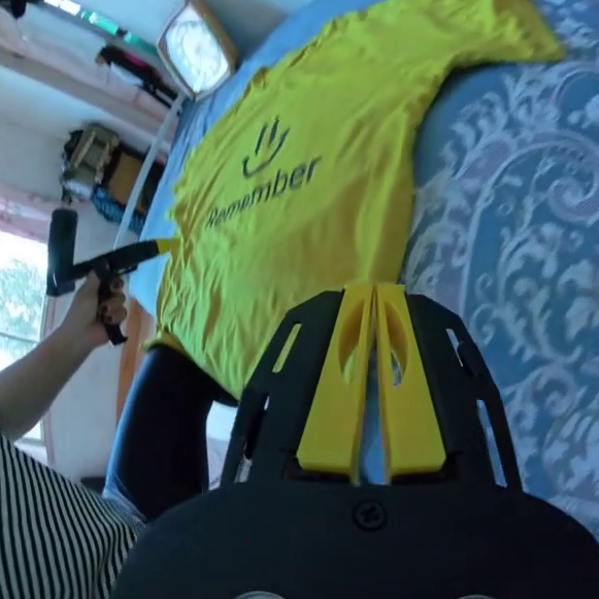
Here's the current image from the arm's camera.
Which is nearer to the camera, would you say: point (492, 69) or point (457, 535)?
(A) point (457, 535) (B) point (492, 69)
(A)
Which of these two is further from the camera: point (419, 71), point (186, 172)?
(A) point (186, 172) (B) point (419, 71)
(A)
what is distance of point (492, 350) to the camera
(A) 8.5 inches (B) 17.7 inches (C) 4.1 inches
(A)
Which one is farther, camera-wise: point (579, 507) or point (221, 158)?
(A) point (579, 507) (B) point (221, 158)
(B)
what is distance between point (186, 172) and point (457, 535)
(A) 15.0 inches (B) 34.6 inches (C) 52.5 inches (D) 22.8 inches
(C)
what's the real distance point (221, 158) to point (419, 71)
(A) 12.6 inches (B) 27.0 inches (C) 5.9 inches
(B)
